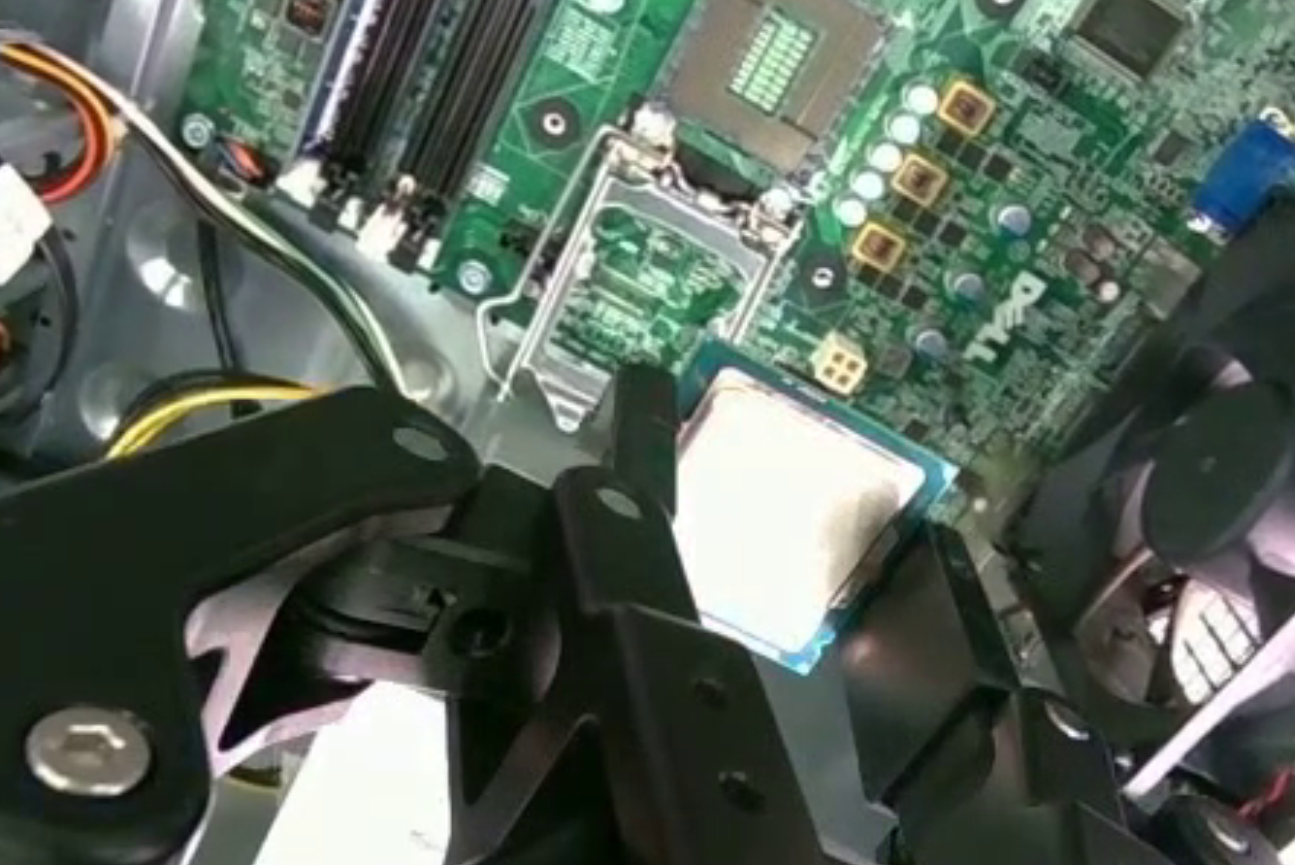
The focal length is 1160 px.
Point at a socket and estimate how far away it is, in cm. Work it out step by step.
Location: (766, 33)
Opposite edges: (694, 10), (854, 101)
Size in pixels = sqrt((854 - 694)^2 + (101 - 10)^2) = 184 px
True size ≈ 4.2 cm
Distance = focal length * true size / size in pixels = 1160 * 4.2 / 184 = 26.5 cm
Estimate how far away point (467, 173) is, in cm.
27.4
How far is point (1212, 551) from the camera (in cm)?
20.2
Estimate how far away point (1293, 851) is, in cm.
17.8
